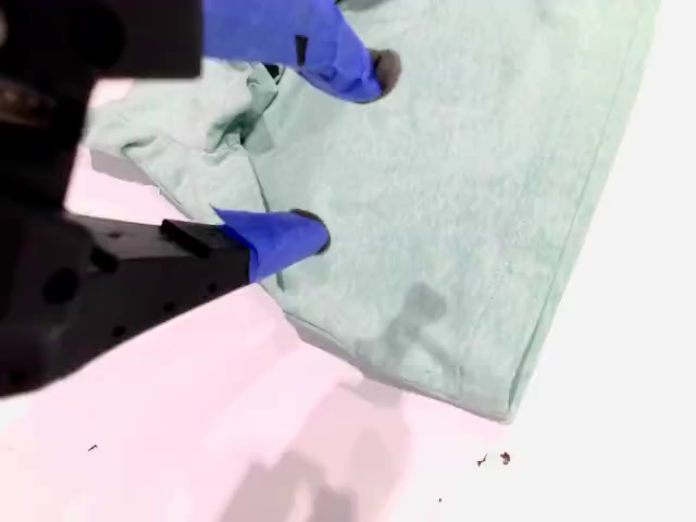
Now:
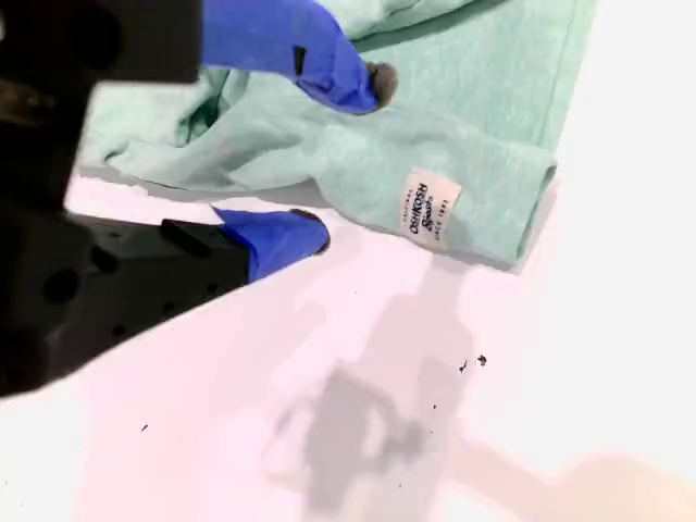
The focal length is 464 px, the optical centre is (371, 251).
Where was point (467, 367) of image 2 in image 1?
[486, 461]
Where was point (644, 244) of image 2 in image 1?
out of view
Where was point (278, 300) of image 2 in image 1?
[287, 338]
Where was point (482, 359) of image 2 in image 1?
[505, 456]
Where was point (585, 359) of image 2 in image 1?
[629, 483]
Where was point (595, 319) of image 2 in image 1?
[648, 439]
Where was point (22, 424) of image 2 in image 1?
out of view
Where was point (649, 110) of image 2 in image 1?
out of view
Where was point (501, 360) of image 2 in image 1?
[529, 463]
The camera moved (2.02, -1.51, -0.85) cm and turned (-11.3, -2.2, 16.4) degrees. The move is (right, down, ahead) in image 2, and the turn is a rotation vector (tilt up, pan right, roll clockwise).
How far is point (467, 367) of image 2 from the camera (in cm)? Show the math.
Same point in image 1: (486, 461)
Lens distortion: too large to triangulate
Depth by eye ~ 15.2 cm
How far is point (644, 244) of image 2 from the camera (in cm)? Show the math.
Same point in image 1: out of view, so can't triangulate
Depth by eye ~ 12.9 cm
